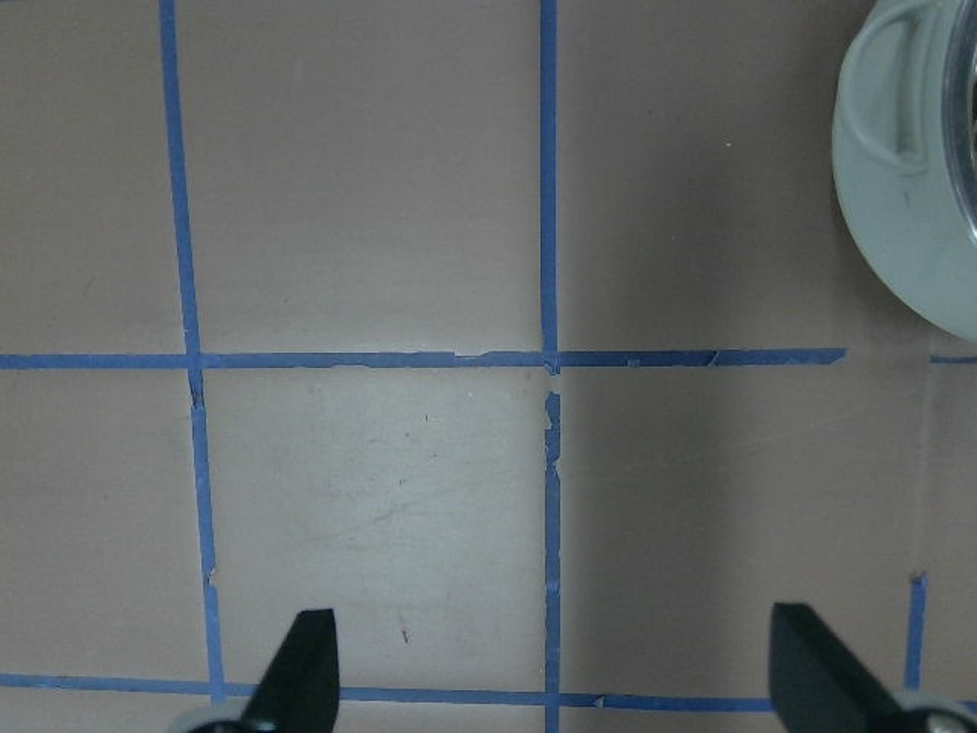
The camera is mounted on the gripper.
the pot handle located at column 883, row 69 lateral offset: Right by 17cm
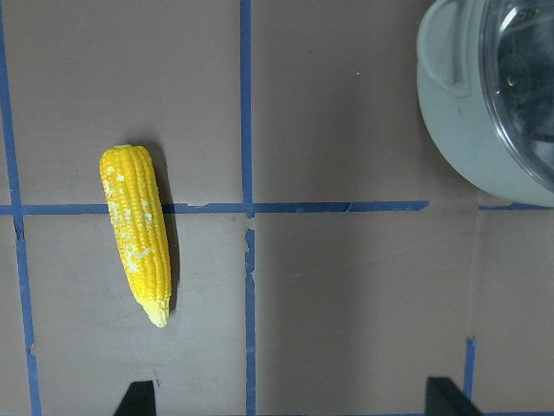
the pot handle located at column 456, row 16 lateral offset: Right by 14cm
